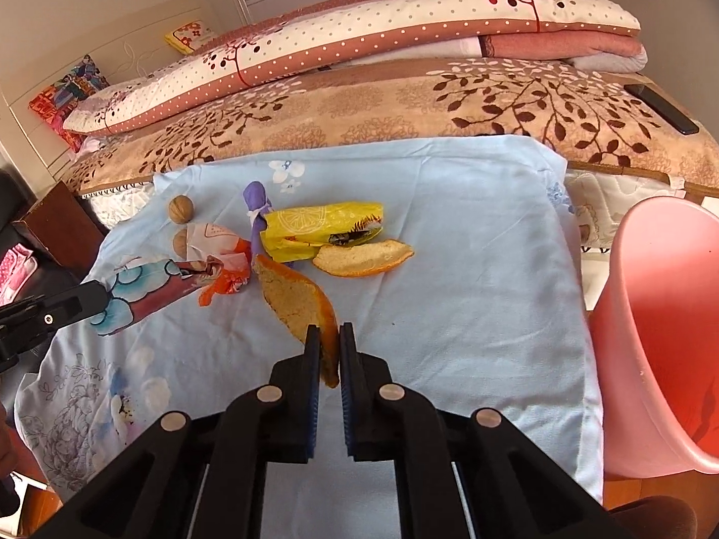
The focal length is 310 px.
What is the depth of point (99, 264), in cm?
33.2
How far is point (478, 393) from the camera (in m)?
0.15
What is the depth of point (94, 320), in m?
0.14
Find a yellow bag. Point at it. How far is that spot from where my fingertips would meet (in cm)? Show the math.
Where the fingertips would meet: at (333, 342), depth ≈ 12.9 cm
Yellow bag: at (295, 233), depth ≈ 22.0 cm
Forward = object depth - fingertip depth = 22.0 - 12.9 = 9.1 cm
Right of the fingertips ≈ -2.6 cm
Down from the fingertips ≈ -5.3 cm
Straight-line distance = sqrt(forward^2 + right^2 + down^2) = sqrt(9.1^2 + (-2.6)^2 + (-5.3)^2) = 10.8 cm
